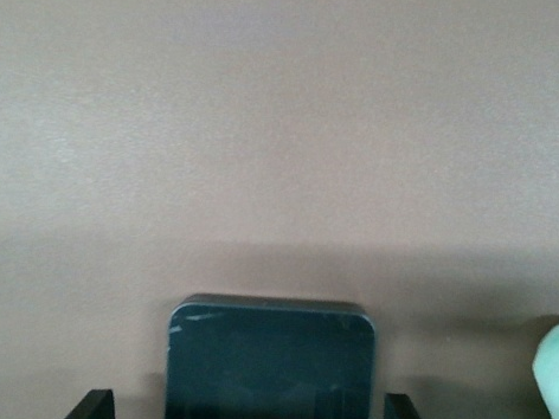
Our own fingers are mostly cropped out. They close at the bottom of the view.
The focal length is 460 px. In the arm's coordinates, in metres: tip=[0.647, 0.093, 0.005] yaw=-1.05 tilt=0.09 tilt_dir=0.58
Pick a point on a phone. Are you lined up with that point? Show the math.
Phone: pixel (269, 407)
Going straight down, the gripper lands at: (253, 404)
Gap right in the picture ~ 0.006 m
Gap up in the picture ~ 0.000 m
Picture right, in the arm's axes = (cos(yaw), sin(yaw)) = (cos(-1.05), sin(-1.05)) = (0.498, -0.867)
Picture up, in the arm's axes = (-sin(yaw), cos(yaw)) = (0.867, 0.498)
Move = gap right * picture right + gap up * picture up = 0.006 * (0.498, -0.867) + 0.000 * (0.867, 0.498) = (0.003, -0.005) m
Goal = tip + move = (0.647, 0.093) + (0.003, -0.005) = (0.650, 0.088) m
Length of the move = sqrt(0.003**2 + (-0.005)**2) = 0.006 m
Lined up (within 0.02 m)? 0.006 < 0.02, so yes
